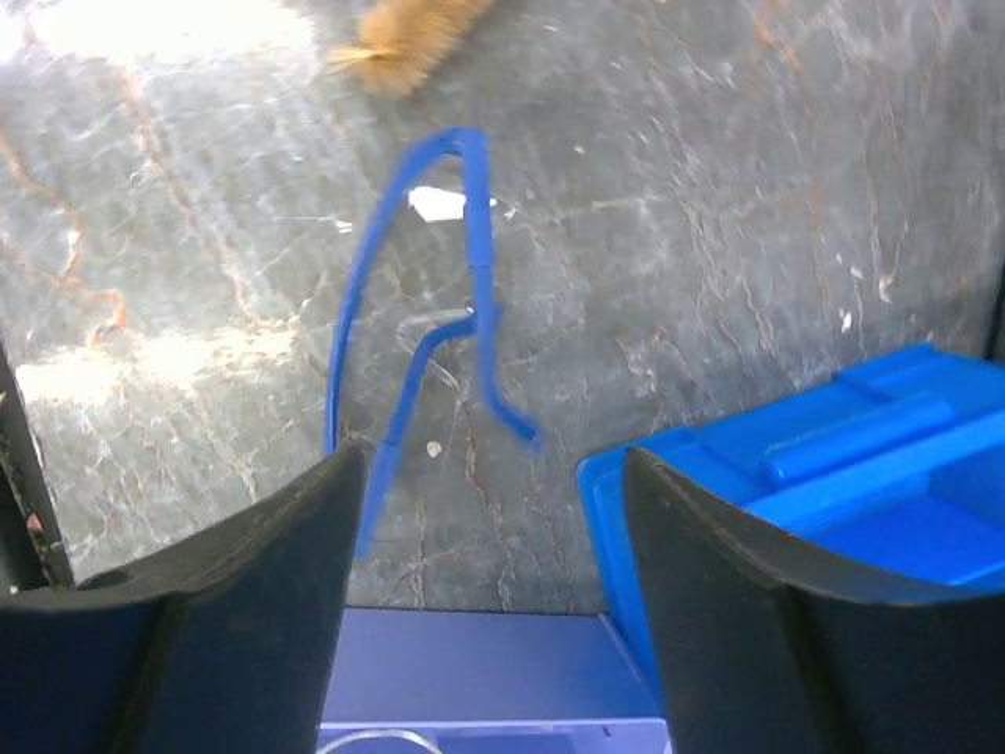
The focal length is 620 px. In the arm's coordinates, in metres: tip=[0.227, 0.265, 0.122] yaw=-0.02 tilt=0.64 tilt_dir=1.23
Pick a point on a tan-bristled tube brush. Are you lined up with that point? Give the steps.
Tan-bristled tube brush: at (405, 35)
Spot straight below the gripper: (433, 361)
Gap right in the picture ≈ -0.009 m
Gap up in the picture ≈ 0.115 m
Picture right, in the arm's axes = (cos(yaw), sin(yaw)) = (cos(-0.02), sin(-0.02)) = (1.000, -0.020)
Picture up, in the arm's axes = (-sin(yaw), cos(yaw)) = (0.020, 1.000)
Move = gap right * picture right + gap up * picture up = -0.009 * (1.000, -0.020) + 0.115 * (0.020, 1.000) = (-0.007, 0.115) m
Target = tip + move = (0.227, 0.265) + (-0.007, 0.115) = (0.220, 0.380) m
Distance to move = sqrt((-0.007)^2 + 0.115^2) = 0.115 m
Lined up (within 0.02 m)? 0.115 >= 0.02, so no
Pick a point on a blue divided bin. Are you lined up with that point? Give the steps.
Blue divided bin: at (877, 464)
Spot straight below the gripper: (433, 361)
Gap right in the picture ≈ 0.142 m
Gap up in the picture ≈ -0.026 m
Picture right, in the arm's axes = (cos(yaw), sin(yaw)) = (cos(-0.02), sin(-0.02)) = (1.000, -0.020)
Picture up, in the arm's axes = (-sin(yaw), cos(yaw)) = (0.020, 1.000)
Move = gap right * picture right + gap up * picture up = 0.142 * (1.000, -0.020) + (-0.026) * (0.020, 1.000) = (0.141, -0.029) m
Target = tip + move = (0.227, 0.265) + (0.141, -0.029) = (0.368, 0.236) m
Distance to move = sqrt(0.141^2 + (-0.029)^2) = 0.144 m
Lined up (within 0.02 m)? 0.144 >= 0.02, so no
